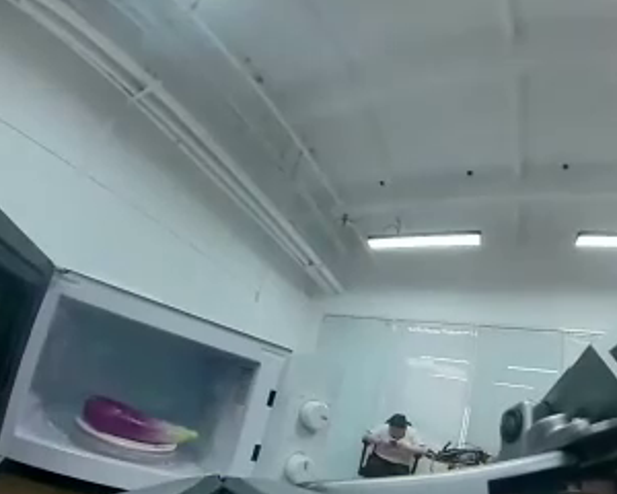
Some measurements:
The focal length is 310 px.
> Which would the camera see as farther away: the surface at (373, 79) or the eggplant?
the surface at (373, 79)
